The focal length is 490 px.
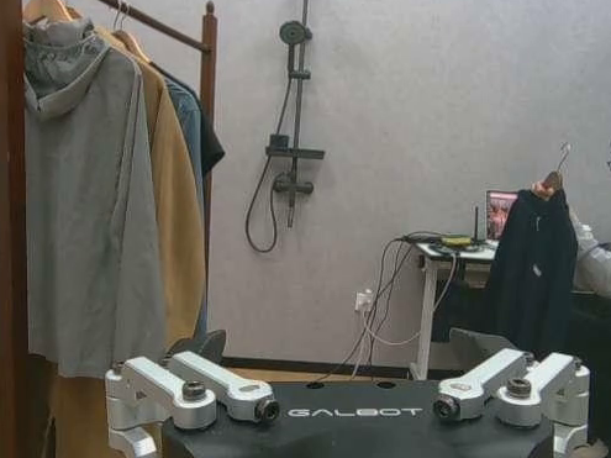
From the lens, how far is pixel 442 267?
7.051ft

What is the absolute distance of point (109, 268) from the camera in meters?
0.908

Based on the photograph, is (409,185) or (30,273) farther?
(409,185)

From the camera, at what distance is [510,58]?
90.71 inches

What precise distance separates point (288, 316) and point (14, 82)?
1.810 metres

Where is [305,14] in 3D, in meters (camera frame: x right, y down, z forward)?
(0.000, -0.990, 2.242)

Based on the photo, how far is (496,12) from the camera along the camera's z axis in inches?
89.72

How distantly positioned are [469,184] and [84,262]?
1936 millimetres

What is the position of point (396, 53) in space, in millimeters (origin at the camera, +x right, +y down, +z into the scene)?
(434, -834, 2308)

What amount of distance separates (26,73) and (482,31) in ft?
6.717

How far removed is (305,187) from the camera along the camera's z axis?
2.351 metres

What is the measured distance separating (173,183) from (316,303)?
1.557 metres

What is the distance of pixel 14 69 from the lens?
0.851 metres

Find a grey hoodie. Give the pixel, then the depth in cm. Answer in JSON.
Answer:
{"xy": [78, 210], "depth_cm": 88.8}

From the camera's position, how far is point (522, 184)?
7.697 ft

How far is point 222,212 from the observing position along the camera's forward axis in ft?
7.913
